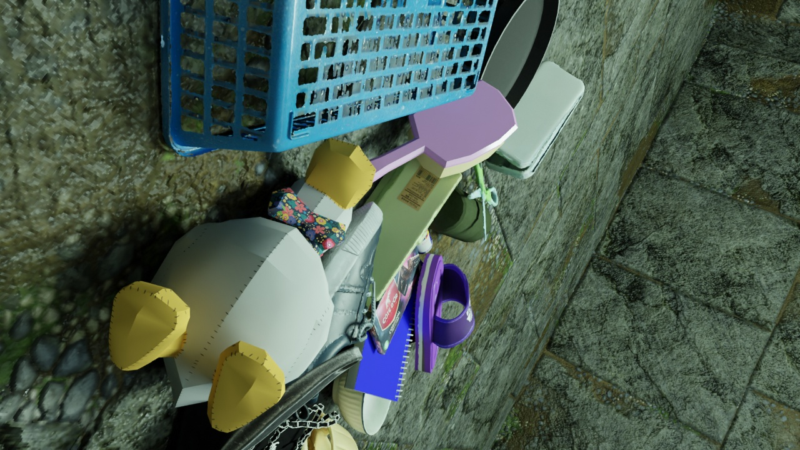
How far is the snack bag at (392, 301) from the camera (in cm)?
75.4
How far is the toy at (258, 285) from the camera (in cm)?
47.9
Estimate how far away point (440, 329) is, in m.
0.853
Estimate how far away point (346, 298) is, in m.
0.554
